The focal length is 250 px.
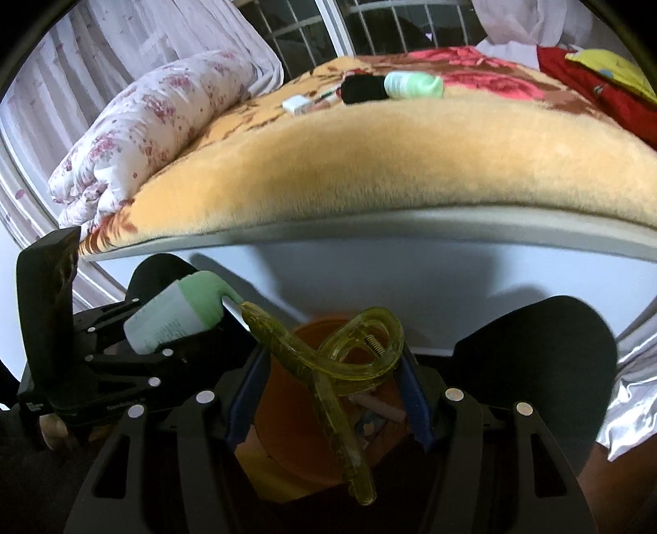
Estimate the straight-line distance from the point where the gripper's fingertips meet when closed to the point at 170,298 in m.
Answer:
0.12

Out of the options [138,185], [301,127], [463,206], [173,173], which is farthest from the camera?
[138,185]

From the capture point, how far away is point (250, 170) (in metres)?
0.20

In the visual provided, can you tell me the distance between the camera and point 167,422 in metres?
0.06

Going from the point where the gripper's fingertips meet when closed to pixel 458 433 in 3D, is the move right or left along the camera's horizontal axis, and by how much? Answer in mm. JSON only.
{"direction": "right", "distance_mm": 36}

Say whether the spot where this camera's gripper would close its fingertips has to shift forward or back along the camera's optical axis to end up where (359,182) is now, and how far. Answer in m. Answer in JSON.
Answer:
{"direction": "forward", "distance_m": 0.038}

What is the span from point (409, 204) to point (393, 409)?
16.58 inches

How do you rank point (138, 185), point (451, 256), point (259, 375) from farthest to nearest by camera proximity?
point (138, 185) > point (451, 256) > point (259, 375)

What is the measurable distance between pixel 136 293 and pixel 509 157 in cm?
40.2

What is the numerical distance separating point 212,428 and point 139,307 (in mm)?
180

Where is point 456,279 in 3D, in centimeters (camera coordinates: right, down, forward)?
(14.0, -0.6, 25.8)

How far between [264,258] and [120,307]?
0.19m

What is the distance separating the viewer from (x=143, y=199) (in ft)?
0.95

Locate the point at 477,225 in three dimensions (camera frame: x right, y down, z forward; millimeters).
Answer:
(114, -46, 170)

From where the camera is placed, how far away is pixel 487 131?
125 mm

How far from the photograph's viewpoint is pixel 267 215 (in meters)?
0.21

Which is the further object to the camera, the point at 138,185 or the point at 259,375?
the point at 138,185

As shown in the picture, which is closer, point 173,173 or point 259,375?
point 259,375

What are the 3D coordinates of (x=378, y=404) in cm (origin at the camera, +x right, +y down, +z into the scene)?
(9.7, 24.4, 46.5)

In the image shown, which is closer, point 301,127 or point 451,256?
point 301,127

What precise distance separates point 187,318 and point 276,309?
0.33 meters

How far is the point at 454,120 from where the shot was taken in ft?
0.45

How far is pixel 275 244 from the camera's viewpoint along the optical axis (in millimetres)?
289

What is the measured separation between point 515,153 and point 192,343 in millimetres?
249

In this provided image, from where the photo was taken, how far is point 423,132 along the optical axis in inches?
5.59

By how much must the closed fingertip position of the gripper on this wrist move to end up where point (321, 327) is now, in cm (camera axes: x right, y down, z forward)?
(-1.6, 2.9, 24.9)

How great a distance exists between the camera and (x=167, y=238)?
29.7cm
